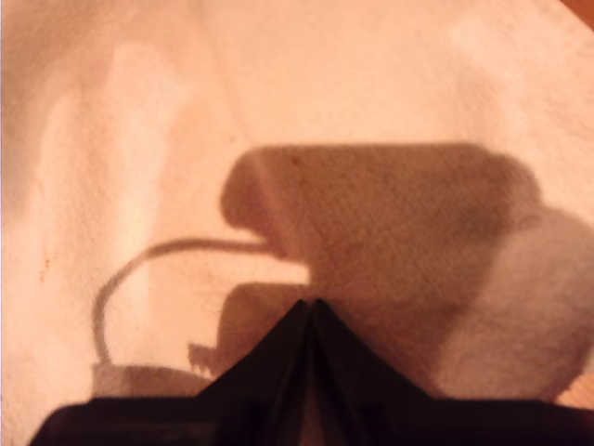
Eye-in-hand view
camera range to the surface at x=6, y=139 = 17.3 centimetres
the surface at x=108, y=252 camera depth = 15.8 centimetres
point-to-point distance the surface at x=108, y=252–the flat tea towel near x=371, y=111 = 10.8 centimetres
